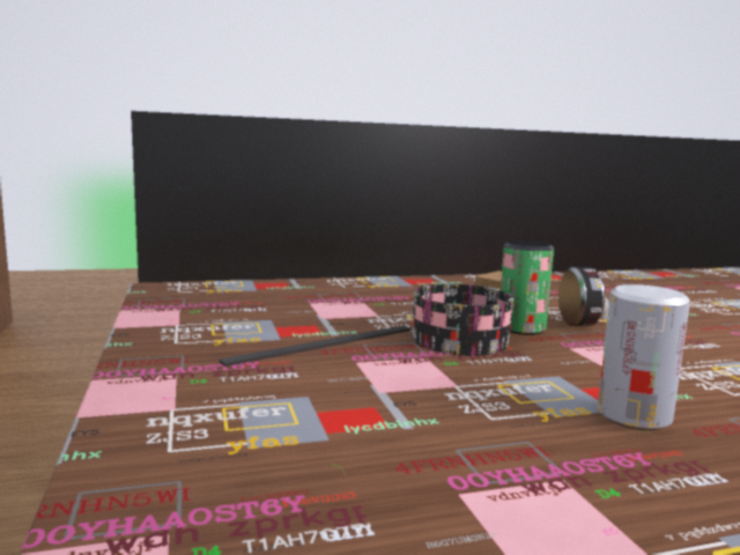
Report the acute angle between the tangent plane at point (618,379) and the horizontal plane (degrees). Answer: 90
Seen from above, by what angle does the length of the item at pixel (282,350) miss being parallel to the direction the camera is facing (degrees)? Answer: 53
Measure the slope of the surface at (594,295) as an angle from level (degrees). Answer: 74
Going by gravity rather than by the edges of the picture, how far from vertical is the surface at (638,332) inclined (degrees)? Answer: 0
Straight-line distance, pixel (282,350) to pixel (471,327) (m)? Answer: 0.23
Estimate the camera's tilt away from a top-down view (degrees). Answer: 78
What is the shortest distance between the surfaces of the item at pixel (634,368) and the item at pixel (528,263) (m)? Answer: 0.23
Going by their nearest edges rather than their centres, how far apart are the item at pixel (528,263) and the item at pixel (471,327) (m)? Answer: 0.02
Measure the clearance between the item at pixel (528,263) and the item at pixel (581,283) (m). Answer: 0.04
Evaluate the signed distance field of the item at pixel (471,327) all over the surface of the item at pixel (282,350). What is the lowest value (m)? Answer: 0.01
